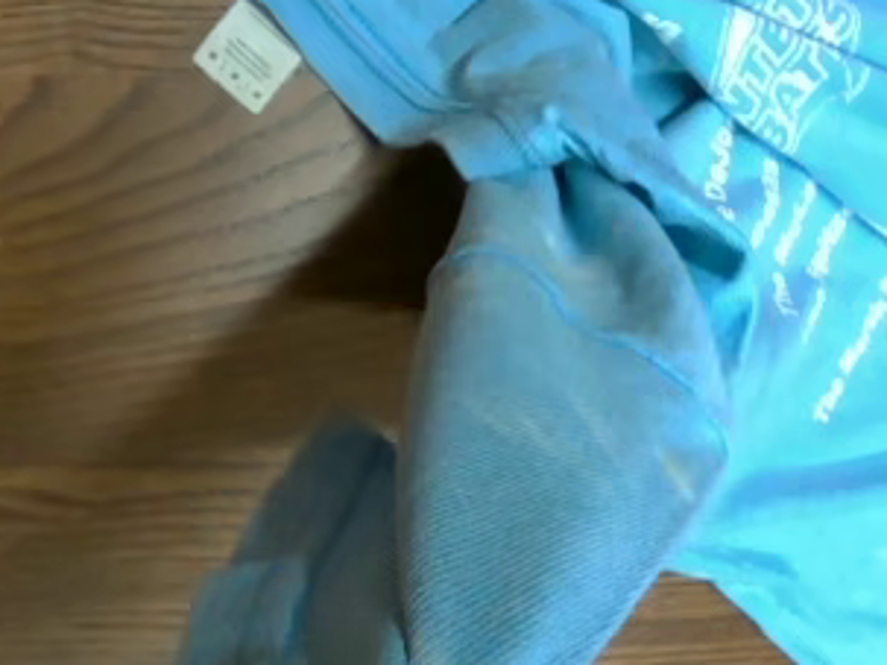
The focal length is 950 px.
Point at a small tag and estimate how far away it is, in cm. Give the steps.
Pixel: (244, 57)
Edges: (214, 26), (280, 85)
Size in the image = sqrt((280 - 214)^2 + (85 - 26)^2) = 89 px
Physical size ≈ 2.6 cm
Distance = focal length * physical size / size in the image = 950 * 2.6 / 89 = 27.8 cm
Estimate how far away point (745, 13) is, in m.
0.298
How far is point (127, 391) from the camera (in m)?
0.310
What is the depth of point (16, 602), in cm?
31.9
